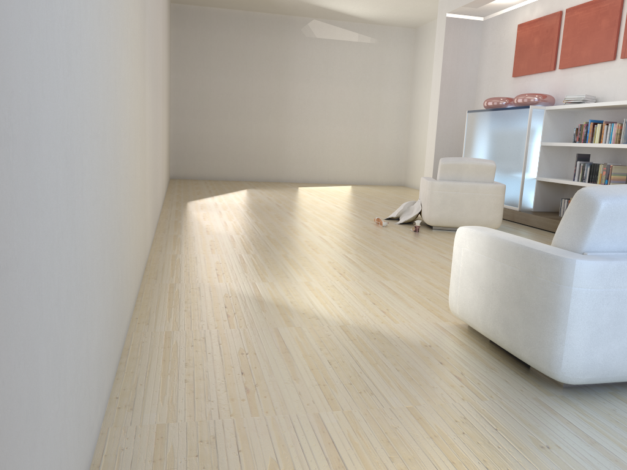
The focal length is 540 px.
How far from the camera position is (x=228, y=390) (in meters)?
2.10

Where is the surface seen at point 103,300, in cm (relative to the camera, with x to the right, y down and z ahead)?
(-71, 22, 183)

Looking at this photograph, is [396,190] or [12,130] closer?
[12,130]

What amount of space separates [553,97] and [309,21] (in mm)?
6150

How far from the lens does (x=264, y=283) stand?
3.66m

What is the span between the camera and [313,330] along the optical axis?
2799 mm

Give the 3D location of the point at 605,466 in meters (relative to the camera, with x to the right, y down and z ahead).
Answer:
(0.92, 0.73, 1.71)

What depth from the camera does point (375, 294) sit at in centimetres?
353

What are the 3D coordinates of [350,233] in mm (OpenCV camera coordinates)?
(399, -16, 5845)

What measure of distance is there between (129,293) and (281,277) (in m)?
1.32

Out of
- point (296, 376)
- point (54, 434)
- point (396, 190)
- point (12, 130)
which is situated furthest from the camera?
point (396, 190)

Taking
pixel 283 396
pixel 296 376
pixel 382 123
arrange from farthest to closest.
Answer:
pixel 382 123, pixel 296 376, pixel 283 396

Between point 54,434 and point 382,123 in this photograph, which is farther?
point 382,123

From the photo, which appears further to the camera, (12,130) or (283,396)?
(283,396)

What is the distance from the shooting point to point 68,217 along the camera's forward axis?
4.11ft

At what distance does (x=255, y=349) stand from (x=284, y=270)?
1.57 m

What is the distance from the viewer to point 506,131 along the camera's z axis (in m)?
7.63

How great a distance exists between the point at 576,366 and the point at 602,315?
0.23 metres

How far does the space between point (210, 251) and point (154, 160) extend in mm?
1170

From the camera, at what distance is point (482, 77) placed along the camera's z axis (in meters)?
9.52

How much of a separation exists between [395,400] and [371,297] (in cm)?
141

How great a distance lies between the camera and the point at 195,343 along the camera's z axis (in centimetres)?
255

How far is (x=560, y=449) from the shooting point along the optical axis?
5.90ft
